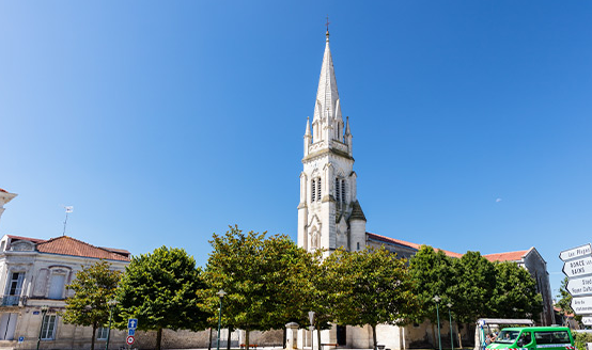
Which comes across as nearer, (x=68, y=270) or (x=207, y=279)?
(x=207, y=279)

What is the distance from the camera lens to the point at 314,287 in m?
29.0

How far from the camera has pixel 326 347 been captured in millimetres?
45810

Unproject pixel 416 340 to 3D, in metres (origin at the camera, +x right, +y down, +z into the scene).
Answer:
(13.27, 18.29, 45.40)

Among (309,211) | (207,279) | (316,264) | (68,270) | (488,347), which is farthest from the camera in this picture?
(309,211)

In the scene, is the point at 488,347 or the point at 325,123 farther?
the point at 325,123

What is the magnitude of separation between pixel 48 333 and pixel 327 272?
28424 mm

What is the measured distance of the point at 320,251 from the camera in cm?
3313

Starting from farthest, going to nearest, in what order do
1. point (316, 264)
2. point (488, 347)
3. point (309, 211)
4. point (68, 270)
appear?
point (309, 211)
point (68, 270)
point (316, 264)
point (488, 347)

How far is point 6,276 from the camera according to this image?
1619 inches

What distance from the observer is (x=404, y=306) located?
31.3m

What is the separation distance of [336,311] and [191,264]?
1262cm

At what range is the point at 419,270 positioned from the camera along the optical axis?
1792 inches

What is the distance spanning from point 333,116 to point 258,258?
3940 cm

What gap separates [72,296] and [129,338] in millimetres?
25775

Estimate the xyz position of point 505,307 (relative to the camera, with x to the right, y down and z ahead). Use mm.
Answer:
(23017, 14565, 44657)

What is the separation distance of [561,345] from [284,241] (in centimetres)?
1746

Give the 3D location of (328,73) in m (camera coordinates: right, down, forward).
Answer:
(5.20, -16.13, 64.99)

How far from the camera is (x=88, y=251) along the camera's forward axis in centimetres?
4609

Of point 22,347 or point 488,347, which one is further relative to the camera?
point 22,347

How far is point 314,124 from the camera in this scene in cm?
6262

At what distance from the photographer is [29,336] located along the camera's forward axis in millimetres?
40055

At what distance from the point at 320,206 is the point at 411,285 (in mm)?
25258
